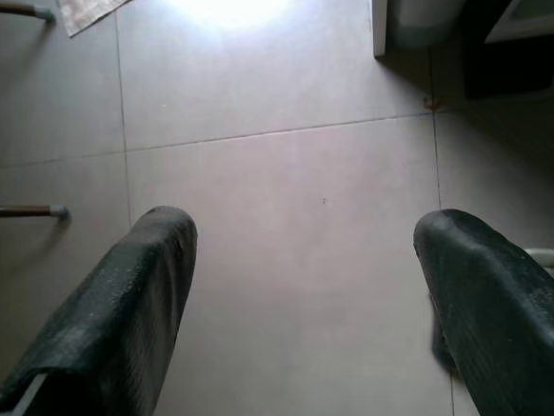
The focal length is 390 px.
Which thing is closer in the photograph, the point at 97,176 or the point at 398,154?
the point at 398,154

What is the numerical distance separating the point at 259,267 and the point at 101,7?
2.021 ft

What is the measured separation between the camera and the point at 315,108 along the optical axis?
0.67 metres

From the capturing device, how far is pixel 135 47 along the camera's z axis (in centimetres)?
77.3

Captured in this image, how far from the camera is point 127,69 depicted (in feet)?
2.56

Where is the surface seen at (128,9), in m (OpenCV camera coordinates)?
(-0.295, -0.397, 0.772)

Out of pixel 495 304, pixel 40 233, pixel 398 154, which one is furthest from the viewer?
pixel 40 233

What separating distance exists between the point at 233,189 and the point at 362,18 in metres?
0.37

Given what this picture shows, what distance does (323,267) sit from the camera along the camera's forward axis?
0.67 metres

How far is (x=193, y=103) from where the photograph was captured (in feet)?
2.42

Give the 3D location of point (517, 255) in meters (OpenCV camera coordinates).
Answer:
(0.044, 0.009, 0.069)

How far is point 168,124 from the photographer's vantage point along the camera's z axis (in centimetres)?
75.8

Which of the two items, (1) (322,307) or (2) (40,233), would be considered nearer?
(1) (322,307)

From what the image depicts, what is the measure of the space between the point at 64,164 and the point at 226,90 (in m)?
0.40

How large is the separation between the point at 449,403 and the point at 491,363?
0.68 m

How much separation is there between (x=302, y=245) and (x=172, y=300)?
0.61 m

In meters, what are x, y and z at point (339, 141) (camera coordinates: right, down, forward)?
(0.108, -0.115, 0.663)

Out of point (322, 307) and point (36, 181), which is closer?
point (322, 307)

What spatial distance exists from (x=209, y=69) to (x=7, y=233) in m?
0.59

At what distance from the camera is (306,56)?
67.6cm

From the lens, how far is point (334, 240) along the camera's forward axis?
2.187 feet

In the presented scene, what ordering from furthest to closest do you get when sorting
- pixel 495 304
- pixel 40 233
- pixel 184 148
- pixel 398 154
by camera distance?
pixel 40 233 → pixel 184 148 → pixel 398 154 → pixel 495 304

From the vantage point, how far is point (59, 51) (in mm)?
827
